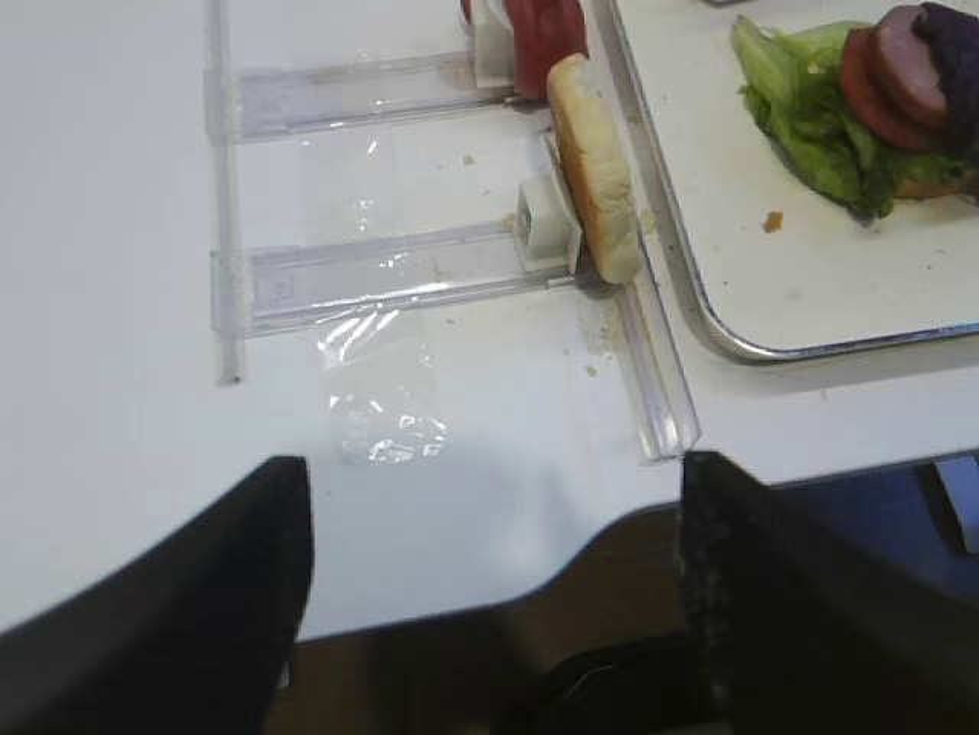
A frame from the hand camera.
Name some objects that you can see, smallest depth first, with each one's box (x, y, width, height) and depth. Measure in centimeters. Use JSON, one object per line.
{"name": "bread slice", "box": [548, 54, 94, 229], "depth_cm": 25.3}
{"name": "white plastic block", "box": [516, 141, 67, 133], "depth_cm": 30.0}
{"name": "clear tape", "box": [317, 309, 130, 157], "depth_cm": 31.0}
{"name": "red object", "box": [841, 29, 101, 123], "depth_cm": 32.2}
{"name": "red object", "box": [505, 0, 82, 100], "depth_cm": 32.3}
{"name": "metal tray", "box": [616, 0, 363, 360], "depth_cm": 33.1}
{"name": "white plastic block", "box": [471, 0, 45, 89], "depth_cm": 33.5}
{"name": "bread slice", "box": [895, 170, 84, 31], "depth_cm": 33.9}

